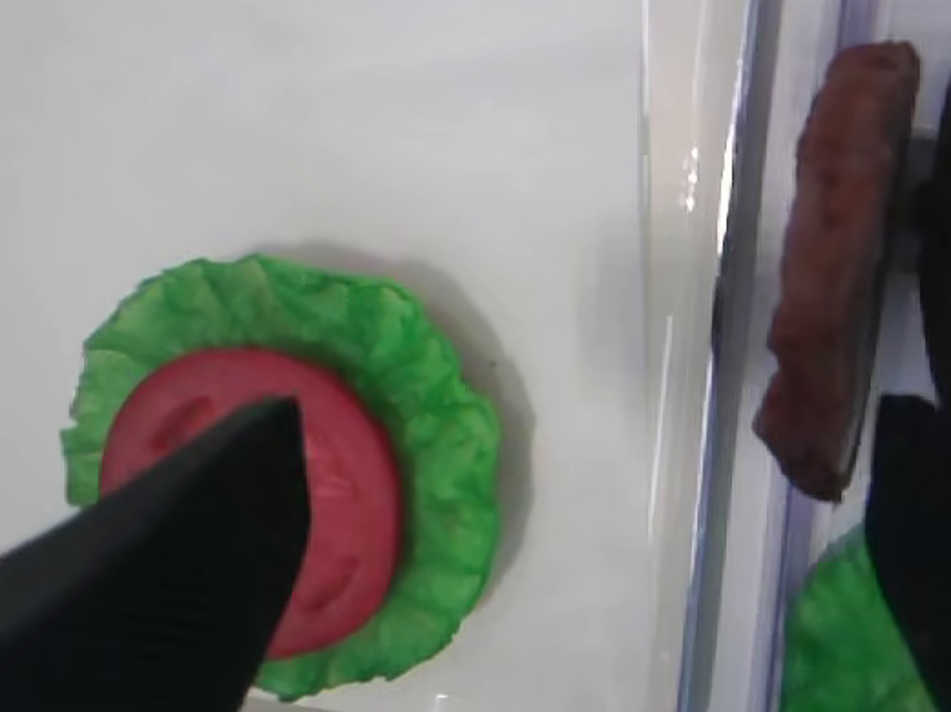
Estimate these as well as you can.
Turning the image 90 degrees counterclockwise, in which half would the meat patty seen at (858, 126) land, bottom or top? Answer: top
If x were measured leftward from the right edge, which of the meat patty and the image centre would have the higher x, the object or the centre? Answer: the centre
